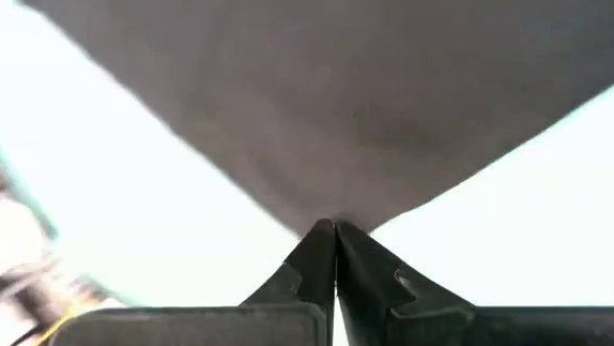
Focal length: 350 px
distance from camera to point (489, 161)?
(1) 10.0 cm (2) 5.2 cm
1
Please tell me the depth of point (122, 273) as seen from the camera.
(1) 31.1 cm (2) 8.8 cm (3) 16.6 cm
1
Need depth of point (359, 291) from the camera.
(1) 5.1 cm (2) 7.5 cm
2
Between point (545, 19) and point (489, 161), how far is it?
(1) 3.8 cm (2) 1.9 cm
1
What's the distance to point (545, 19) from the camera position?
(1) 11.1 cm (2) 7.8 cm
2
